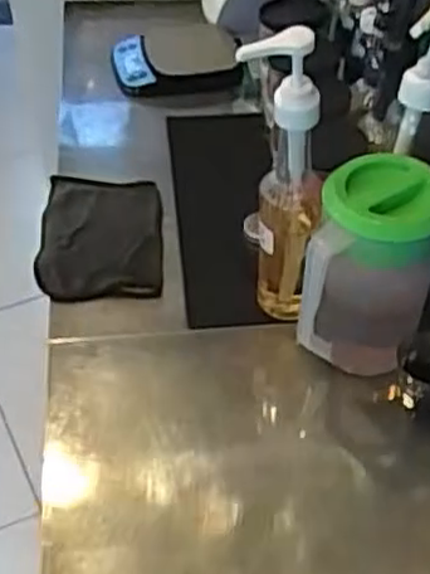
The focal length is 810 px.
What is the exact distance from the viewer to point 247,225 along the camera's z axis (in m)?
0.987

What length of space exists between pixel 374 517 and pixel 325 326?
0.210m

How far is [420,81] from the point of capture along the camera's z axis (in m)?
0.842

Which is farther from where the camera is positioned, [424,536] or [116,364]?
[116,364]

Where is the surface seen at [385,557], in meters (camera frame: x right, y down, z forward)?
(0.170, 0.269, 0.772)

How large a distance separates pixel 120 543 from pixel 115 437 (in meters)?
0.137

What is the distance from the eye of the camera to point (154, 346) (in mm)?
946

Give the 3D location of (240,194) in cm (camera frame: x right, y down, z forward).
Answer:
(4.4, -14.9, 135.9)

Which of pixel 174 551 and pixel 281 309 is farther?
pixel 281 309

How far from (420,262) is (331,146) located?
0.251 meters

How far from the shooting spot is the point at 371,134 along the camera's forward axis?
95.5 cm

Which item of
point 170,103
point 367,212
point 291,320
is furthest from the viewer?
point 170,103

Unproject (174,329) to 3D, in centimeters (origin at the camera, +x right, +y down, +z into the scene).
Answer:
(-4.9, 5.2, 98.0)

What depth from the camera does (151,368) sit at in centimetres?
93.3

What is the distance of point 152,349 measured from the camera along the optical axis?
94.4 cm

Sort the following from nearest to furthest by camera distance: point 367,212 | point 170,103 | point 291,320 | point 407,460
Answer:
point 367,212 → point 407,460 → point 291,320 → point 170,103

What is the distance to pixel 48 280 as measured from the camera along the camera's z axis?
1019 millimetres

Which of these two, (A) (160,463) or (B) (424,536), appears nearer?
(B) (424,536)

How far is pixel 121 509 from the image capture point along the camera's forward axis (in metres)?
0.837

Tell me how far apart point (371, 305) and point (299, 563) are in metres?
0.273

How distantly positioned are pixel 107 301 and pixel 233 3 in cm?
61.2

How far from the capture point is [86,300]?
1.011 meters

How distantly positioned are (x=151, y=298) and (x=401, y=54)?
40.0 cm
